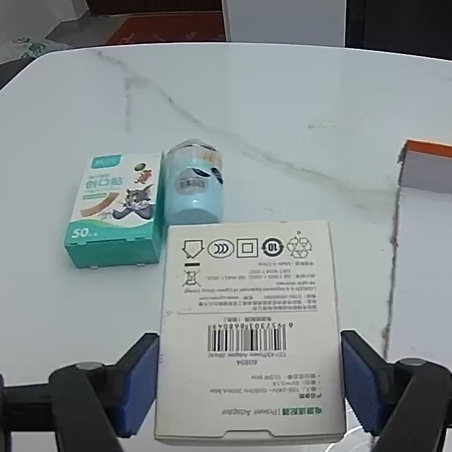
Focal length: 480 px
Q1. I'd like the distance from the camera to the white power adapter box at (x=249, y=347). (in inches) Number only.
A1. 5.2

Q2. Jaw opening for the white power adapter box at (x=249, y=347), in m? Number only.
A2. 0.051

